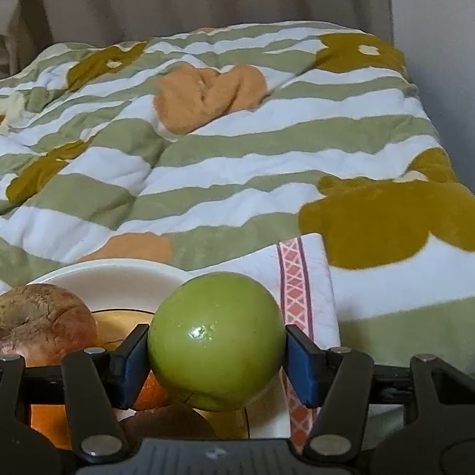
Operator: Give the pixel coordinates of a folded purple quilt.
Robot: I can't answer that: there isn't a folded purple quilt in the photo.
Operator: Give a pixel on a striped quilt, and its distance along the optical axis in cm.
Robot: column 157, row 143, 67 cm
